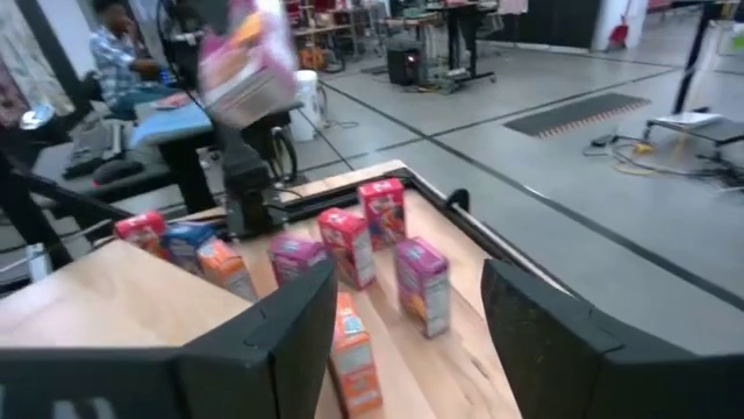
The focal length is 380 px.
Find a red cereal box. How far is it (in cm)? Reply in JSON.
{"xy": [344, 232], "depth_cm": 57.4}
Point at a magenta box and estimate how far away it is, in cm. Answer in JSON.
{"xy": [295, 254], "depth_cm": 53.1}
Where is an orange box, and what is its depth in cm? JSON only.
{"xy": [352, 361], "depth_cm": 39.7}
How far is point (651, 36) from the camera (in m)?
5.935
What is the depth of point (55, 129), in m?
1.570
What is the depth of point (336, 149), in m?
3.592
